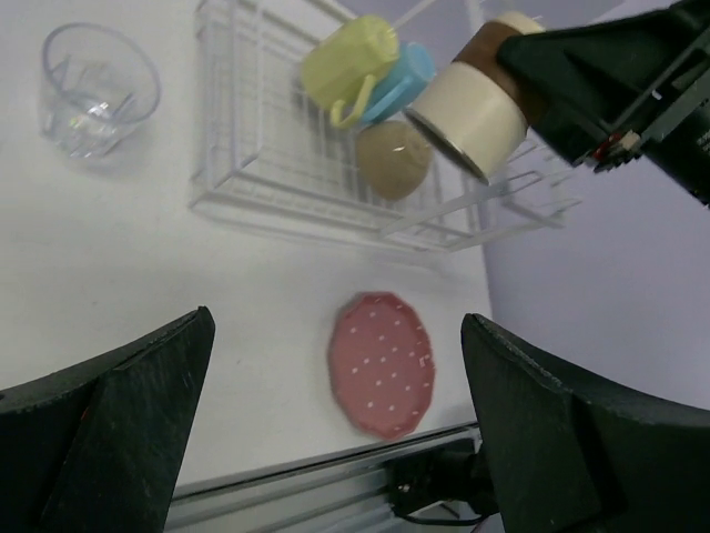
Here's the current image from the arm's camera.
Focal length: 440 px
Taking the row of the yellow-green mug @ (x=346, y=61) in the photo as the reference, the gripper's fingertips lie below it.
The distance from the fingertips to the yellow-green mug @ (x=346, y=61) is 443 millimeters.
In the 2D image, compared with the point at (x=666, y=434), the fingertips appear higher.
